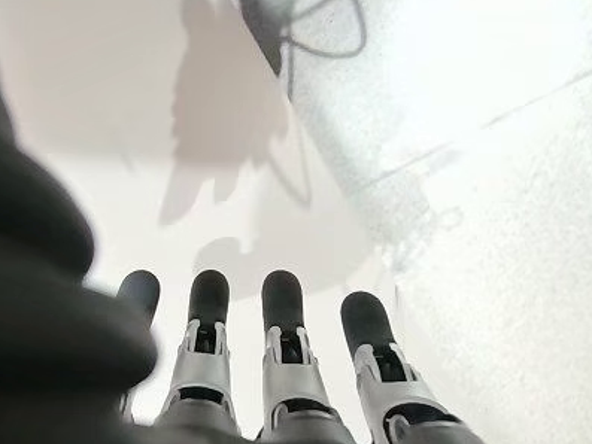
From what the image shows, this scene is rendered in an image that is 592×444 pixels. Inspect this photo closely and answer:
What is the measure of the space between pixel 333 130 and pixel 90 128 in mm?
395

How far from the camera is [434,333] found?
602 millimetres

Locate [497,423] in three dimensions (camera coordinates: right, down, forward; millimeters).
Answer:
(259, 266, 619)

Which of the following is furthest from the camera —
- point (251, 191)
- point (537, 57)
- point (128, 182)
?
point (537, 57)

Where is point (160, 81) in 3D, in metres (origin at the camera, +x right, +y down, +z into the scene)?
(-0.079, -0.082, 0.259)

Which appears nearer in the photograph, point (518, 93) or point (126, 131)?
point (126, 131)

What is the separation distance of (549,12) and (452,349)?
1.234 ft

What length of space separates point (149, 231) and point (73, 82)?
0.241 ft

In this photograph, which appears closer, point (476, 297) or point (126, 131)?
point (126, 131)

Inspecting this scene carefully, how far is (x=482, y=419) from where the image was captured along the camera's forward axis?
0.620 meters

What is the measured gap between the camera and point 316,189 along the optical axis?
43.8 cm

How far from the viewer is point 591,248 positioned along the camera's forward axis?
564mm

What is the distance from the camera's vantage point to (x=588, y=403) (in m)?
0.604

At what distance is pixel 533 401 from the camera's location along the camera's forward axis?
609 millimetres

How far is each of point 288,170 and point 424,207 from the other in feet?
0.771

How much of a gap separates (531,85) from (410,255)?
0.208 metres

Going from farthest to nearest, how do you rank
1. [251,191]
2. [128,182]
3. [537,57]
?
[537,57] → [251,191] → [128,182]

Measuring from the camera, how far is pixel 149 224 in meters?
0.188

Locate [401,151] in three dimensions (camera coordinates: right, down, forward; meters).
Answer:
(0.115, -0.078, 0.553)

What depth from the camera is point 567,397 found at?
1.981 ft

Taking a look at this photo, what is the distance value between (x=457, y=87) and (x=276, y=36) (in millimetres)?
199

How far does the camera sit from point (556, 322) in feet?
1.920

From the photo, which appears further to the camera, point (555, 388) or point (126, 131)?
point (555, 388)
